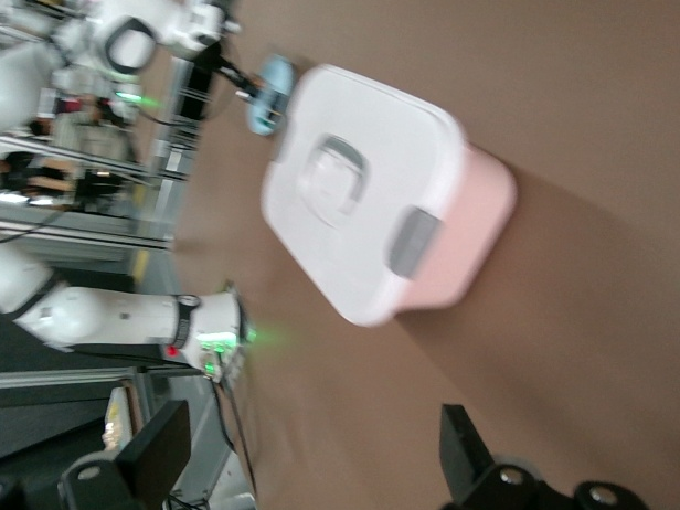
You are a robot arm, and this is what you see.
Is the spot at column 493, row 74 less than 100 centimetres out from the lens?
[A] Yes [B] No
=> A
Tell me the distance from the viewpoint to the spot at column 507, row 487.
[A] 4.7 centimetres [B] 3.2 centimetres [C] 6.8 centimetres [D] 9.8 centimetres
=> D
What depth does the camera see the spot at column 361, row 19 at?
[A] 132.4 centimetres [B] 77.6 centimetres
=> B
Estimate depth: the spot at column 539, row 113.
[A] 47.7 centimetres [B] 100.2 centimetres [C] 22.7 centimetres
=> A
Measure the straight-line distance from the spot at column 227, row 388 to the spot at column 539, row 113.
[A] 179.9 centimetres [B] 87.1 centimetres
=> B
